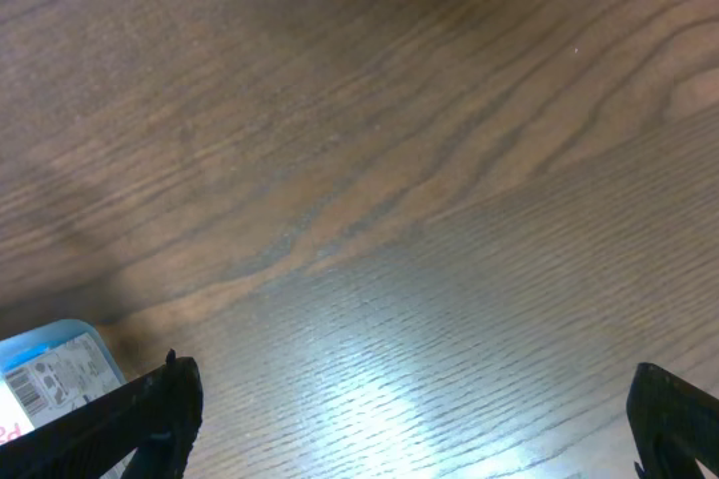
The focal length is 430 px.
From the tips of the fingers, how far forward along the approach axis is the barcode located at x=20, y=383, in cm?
8.5
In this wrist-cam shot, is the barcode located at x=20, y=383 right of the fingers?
No
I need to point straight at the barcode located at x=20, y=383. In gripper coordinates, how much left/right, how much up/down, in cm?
18.9 left and 7.8 down
